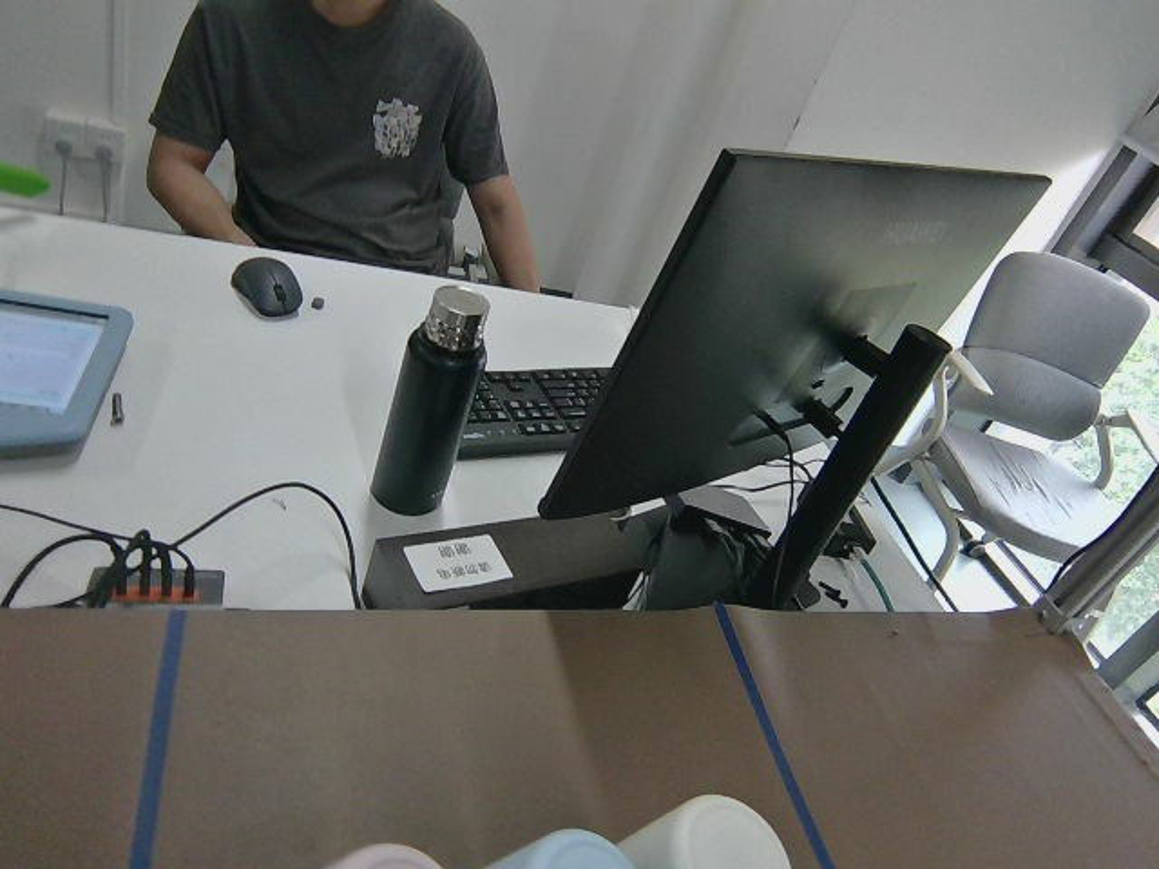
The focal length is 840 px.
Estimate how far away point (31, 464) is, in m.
0.707
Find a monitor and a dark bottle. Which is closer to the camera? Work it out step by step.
Monitor: pixel (803, 263), depth ≈ 59.5 cm
Dark bottle: pixel (444, 361), depth ≈ 70.4 cm
Depths: 59.5 < 70.4
Closer to the camera: monitor
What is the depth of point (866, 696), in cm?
66.5
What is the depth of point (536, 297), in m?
1.252
